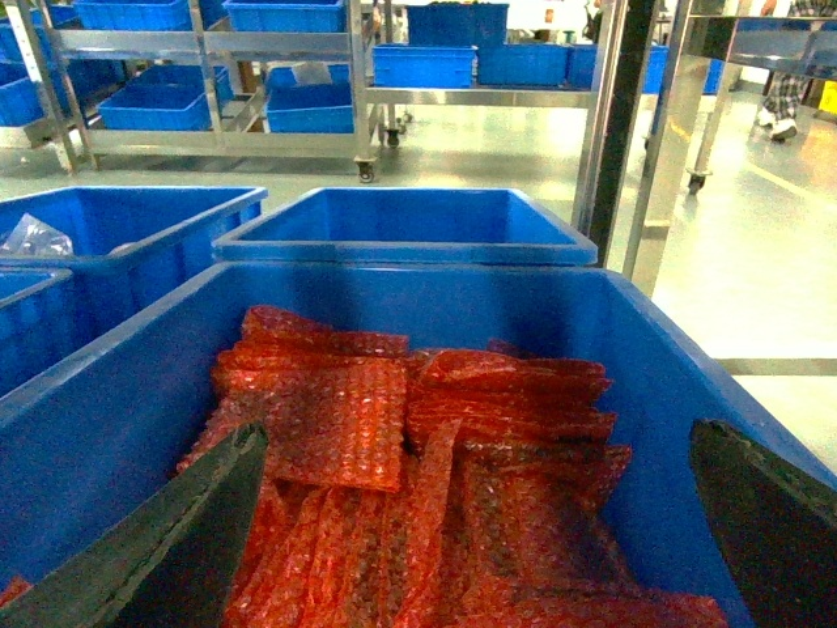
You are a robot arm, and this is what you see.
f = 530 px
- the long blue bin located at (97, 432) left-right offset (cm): 18.6 left
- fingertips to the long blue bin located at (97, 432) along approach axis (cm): 13.0
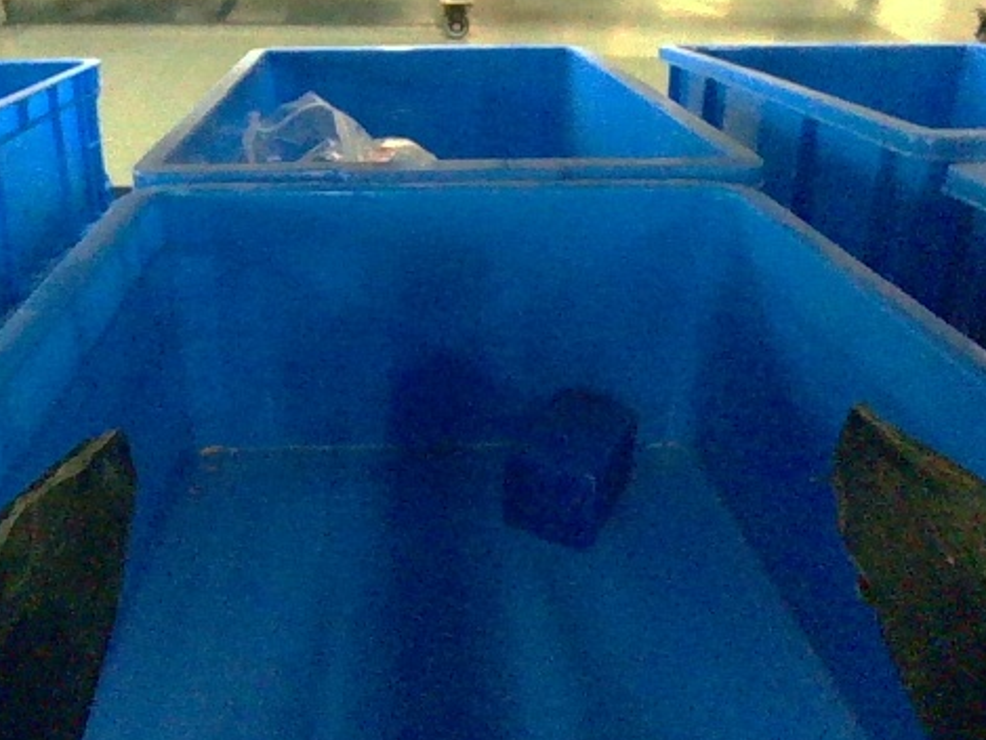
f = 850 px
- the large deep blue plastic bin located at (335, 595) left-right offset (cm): 3.9 left
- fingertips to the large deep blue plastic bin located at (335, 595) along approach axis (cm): 18.3
